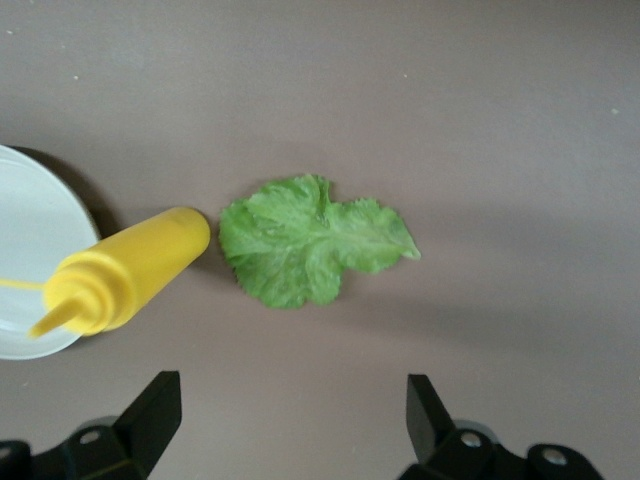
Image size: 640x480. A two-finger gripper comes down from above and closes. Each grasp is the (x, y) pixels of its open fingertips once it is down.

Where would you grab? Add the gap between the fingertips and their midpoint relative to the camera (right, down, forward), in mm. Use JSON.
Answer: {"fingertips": [[7, 279], [162, 307]], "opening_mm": 85, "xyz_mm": [-126, 27, 204]}

